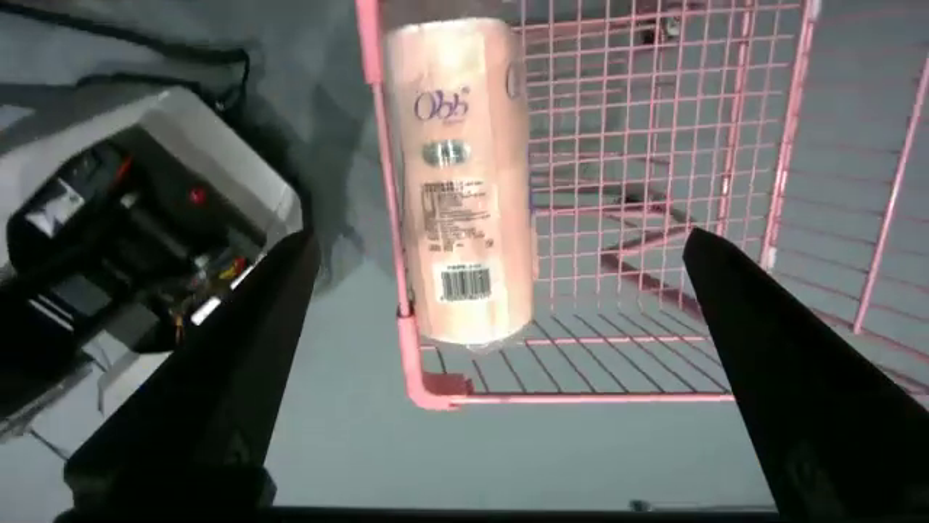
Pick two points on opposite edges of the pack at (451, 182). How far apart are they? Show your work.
True span: about 7.4 cm
Opposite edges: (404, 188), (527, 175)
Span in pixels = sqrt((527 - 404)^2 + (188 - 175)^2) = 124 px
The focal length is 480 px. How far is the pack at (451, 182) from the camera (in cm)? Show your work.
Depth = focal length * true span / span in pixels = 480 * 7.4 / 124 = 28.6 cm
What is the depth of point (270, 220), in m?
0.78
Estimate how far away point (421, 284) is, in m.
0.30
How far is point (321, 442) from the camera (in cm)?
113.5
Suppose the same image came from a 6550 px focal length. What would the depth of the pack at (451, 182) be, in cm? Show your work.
Depth = focal length * true span / span in pixels = 6550 * 7.4 / 124 = 390.9 cm
